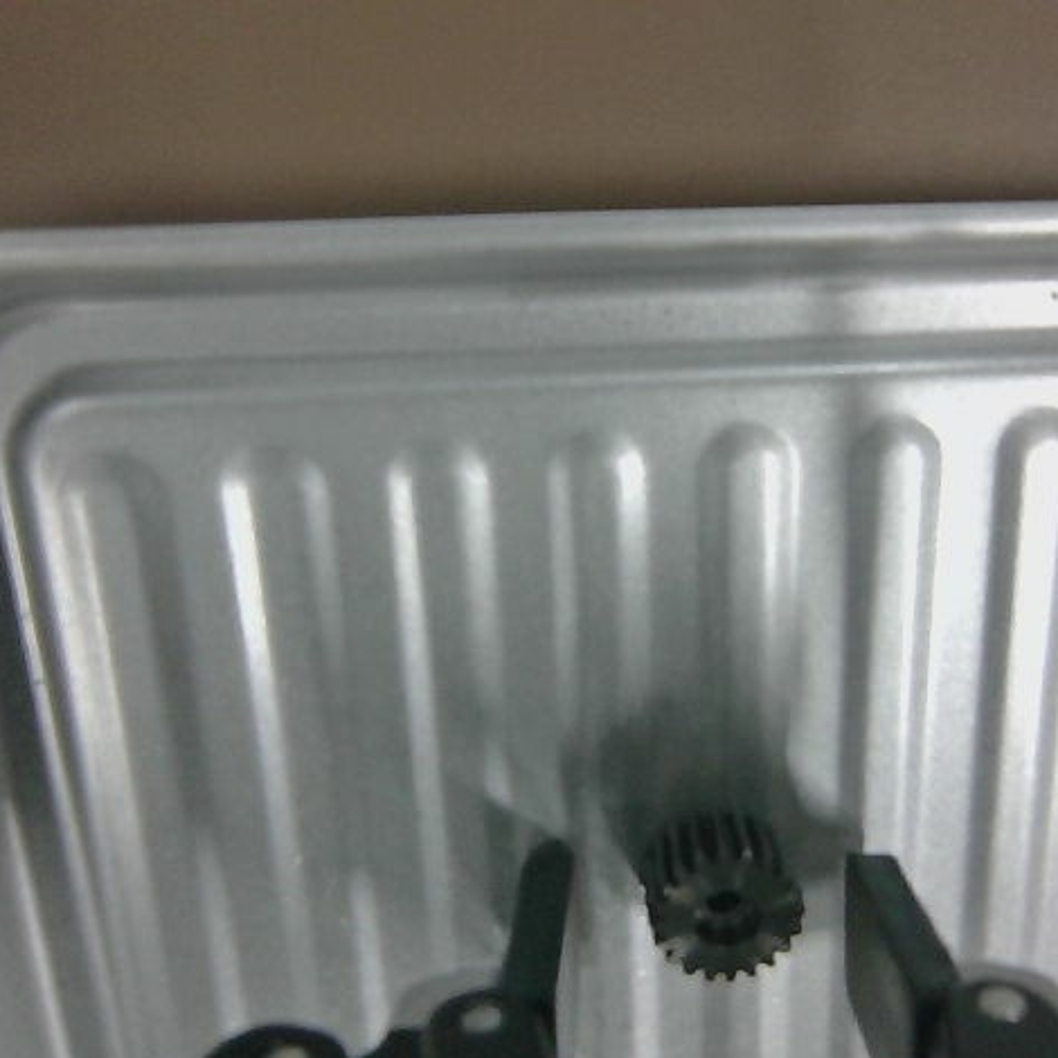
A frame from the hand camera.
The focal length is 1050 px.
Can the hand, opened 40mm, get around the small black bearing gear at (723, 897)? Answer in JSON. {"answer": true}
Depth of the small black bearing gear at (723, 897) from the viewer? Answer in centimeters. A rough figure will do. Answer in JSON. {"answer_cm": 15}
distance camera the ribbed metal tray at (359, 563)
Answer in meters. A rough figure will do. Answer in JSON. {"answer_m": 0.14}
